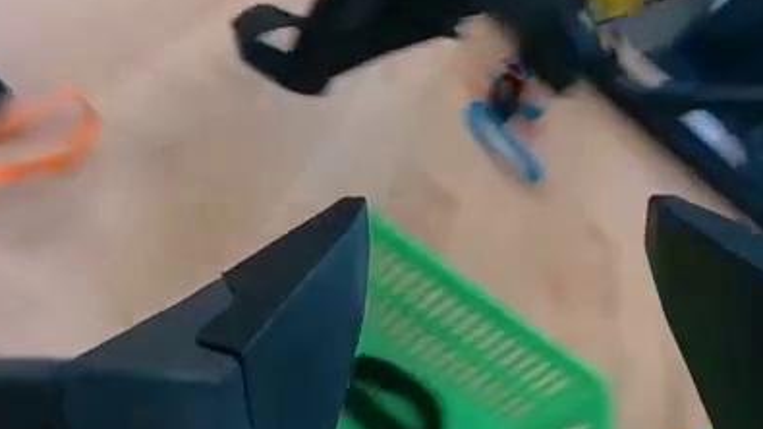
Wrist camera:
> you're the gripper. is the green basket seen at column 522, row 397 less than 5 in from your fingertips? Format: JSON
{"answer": false}
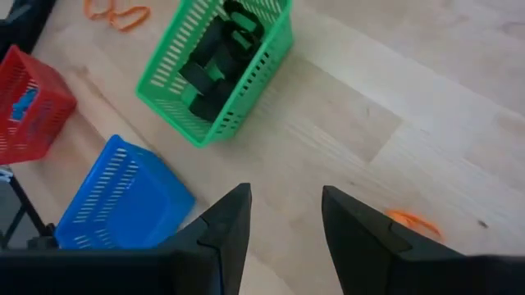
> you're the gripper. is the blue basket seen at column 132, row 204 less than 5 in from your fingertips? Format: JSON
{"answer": false}
